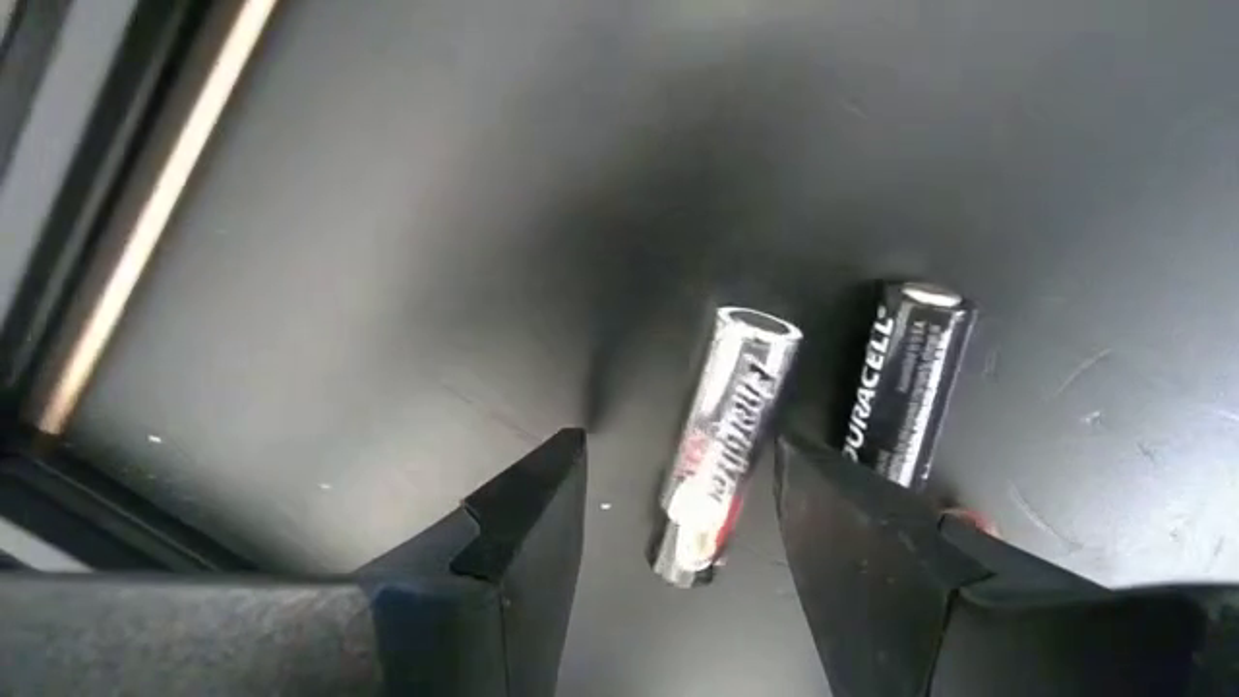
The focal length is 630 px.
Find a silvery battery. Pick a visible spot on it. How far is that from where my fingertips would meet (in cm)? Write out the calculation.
Where the fingertips would meet: at (683, 464), depth ≈ 11.0 cm
Silvery battery: at (723, 444), depth ≈ 10.7 cm
Forward = object depth - fingertip depth = 10.7 - 11.0 = -0.3 cm
Right of the fingertips ≈ 0.7 cm
Down from the fingertips ≈ -0.4 cm
Distance = √(forward² + right² + down²) = √((-0.3)² + 0.7² + (-0.4)²) = 0.9 cm
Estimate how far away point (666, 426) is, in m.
0.12
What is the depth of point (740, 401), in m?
0.10
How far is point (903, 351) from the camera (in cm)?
9.7
